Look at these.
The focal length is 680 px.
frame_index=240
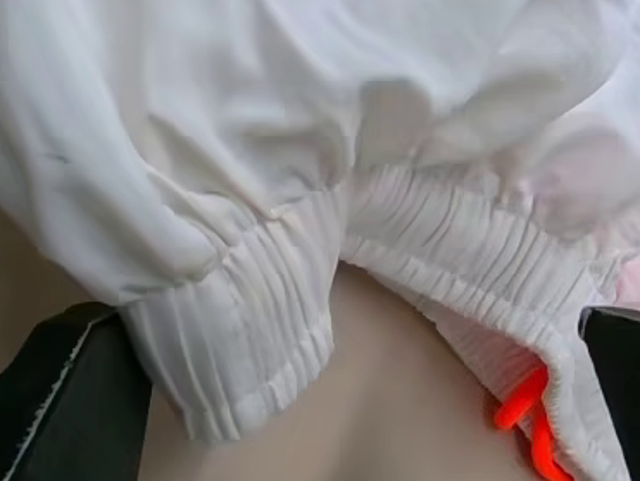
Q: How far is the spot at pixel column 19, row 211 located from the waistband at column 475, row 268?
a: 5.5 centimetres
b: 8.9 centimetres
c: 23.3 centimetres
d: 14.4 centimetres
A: b
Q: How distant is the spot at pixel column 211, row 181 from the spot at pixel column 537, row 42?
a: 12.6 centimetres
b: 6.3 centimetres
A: b
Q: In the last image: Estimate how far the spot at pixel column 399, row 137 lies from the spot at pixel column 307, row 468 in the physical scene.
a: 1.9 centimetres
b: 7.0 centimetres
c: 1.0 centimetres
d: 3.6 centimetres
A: b
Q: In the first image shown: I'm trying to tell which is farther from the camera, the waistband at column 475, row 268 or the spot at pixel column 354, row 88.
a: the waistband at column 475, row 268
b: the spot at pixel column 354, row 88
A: a
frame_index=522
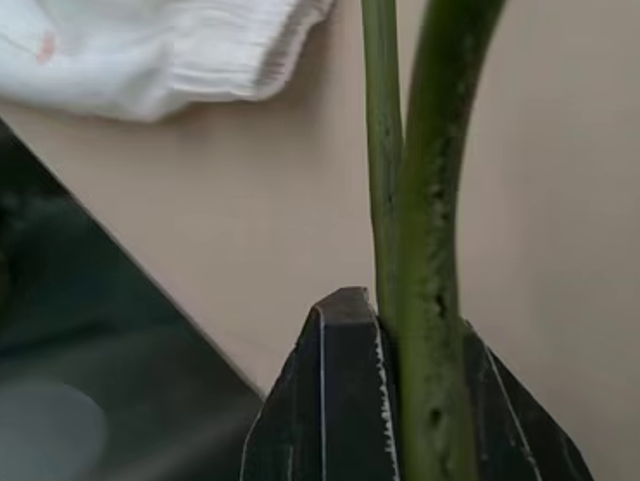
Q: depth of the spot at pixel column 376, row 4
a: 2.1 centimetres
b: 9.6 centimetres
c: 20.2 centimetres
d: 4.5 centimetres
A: b
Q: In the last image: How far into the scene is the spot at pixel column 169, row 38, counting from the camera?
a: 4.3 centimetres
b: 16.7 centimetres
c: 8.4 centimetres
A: b
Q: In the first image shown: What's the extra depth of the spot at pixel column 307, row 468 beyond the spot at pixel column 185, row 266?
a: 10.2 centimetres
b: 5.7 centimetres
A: b
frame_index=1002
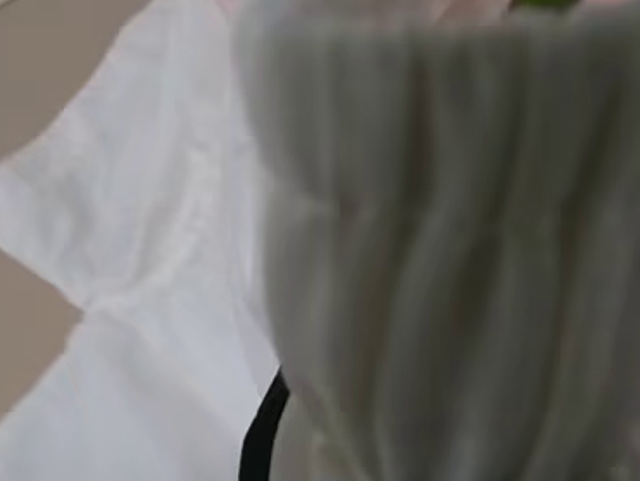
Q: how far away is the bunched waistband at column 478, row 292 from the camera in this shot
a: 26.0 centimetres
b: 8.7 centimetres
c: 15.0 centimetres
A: b
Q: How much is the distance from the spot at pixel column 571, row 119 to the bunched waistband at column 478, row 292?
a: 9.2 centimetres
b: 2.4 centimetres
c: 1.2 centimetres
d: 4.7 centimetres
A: b
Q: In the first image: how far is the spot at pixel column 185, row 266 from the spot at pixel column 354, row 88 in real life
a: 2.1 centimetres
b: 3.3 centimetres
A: b
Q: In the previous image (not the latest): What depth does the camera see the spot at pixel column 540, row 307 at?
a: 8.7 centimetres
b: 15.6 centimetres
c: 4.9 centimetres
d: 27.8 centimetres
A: b
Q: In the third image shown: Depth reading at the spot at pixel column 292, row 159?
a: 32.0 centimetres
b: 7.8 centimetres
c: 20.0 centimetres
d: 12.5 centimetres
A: b
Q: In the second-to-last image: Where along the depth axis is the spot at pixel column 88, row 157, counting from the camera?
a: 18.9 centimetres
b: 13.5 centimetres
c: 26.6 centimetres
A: a
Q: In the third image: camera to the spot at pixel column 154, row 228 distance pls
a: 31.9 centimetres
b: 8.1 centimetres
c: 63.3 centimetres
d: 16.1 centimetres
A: a
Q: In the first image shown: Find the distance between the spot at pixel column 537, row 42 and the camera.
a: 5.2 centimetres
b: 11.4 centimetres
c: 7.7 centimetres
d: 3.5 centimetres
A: b
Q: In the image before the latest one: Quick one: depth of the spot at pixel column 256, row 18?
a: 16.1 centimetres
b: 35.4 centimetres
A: a
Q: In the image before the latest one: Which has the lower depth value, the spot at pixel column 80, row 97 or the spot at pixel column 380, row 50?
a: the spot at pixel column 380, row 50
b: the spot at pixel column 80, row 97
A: a
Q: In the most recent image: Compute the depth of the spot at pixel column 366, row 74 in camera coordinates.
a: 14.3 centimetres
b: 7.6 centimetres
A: b
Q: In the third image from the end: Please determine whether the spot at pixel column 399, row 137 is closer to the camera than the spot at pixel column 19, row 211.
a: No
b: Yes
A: a
